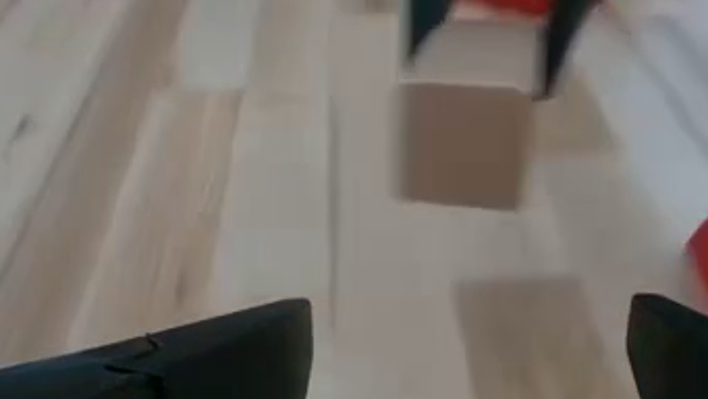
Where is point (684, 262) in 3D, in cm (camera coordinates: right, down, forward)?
(12.5, 2.4, 24.4)

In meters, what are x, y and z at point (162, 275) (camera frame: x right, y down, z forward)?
(-0.069, 0.028, 0.252)

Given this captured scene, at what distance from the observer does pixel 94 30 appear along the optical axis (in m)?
0.412

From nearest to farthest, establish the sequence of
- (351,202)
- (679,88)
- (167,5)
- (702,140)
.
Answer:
(351,202) < (702,140) < (679,88) < (167,5)

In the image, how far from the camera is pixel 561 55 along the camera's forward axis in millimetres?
181

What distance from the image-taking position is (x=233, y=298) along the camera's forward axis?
24.1cm

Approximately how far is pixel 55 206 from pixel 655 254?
240mm

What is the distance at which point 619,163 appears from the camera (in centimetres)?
29.2

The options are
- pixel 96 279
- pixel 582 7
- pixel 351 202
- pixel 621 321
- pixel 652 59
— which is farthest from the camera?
pixel 652 59

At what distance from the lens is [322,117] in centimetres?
33.0

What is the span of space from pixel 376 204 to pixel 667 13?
255mm

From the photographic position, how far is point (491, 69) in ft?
0.498

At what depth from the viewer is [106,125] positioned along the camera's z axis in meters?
0.331

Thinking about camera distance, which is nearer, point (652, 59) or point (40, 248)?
point (40, 248)

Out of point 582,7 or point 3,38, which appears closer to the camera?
point 582,7

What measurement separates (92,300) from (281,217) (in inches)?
2.98

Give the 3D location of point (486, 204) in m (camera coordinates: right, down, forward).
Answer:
(0.030, 0.001, 0.152)

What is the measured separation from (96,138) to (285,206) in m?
0.107

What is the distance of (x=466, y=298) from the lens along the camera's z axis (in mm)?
236

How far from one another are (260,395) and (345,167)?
0.712 ft

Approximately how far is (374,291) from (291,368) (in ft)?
0.478

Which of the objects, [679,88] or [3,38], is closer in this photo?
[679,88]

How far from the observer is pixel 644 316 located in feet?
0.317
